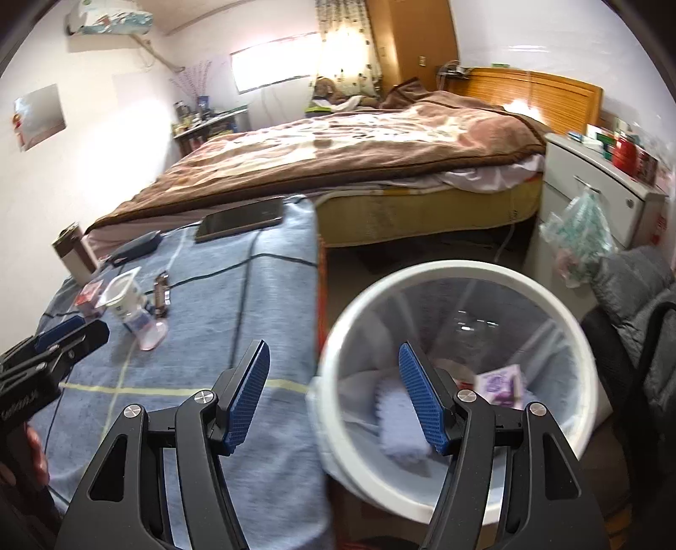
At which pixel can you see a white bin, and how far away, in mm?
[456,270], 246 mm

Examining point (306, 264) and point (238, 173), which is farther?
point (238, 173)

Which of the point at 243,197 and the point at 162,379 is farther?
the point at 243,197

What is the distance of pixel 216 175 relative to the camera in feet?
2.906

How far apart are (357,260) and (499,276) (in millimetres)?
843

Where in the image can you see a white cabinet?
(592, 178)

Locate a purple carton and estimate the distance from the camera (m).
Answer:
(500, 383), 0.194 m

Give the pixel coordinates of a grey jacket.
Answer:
(634, 288)

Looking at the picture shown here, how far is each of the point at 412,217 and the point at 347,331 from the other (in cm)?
60.0

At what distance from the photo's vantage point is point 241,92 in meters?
2.105

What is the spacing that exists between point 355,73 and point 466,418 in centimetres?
290.4

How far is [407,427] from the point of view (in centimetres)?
19.0

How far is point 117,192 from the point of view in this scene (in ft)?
4.339

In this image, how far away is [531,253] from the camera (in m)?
0.747

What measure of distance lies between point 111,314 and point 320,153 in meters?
0.804

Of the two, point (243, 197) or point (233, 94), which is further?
point (233, 94)

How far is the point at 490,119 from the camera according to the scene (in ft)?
2.404

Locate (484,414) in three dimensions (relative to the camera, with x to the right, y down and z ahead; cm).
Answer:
(4.8, 4.2, 6.3)

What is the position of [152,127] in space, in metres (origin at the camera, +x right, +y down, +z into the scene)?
(-1.611, -1.383, 1.630)

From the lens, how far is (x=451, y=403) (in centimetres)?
7.1

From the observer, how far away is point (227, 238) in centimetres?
37.5
